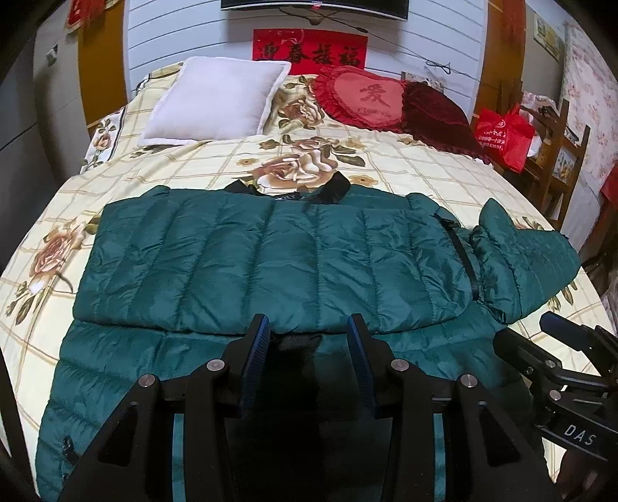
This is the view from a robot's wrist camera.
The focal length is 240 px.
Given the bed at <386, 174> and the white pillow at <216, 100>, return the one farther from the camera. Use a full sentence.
Comparing the white pillow at <216, 100> and the bed at <386, 174>, the more distant object is the white pillow.
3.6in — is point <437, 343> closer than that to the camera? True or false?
false
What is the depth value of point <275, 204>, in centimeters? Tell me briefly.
Along the camera's viewing axis, point <275, 204> is 24.1cm out.
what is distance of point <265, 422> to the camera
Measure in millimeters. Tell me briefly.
In camera coordinates, point <265, 422> has a depth of 120mm.
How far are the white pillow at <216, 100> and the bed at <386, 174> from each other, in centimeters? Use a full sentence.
A straight line from the white pillow at <216, 100> to the bed at <386, 174> would be 52.7cm long.
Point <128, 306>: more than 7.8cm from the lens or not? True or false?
true
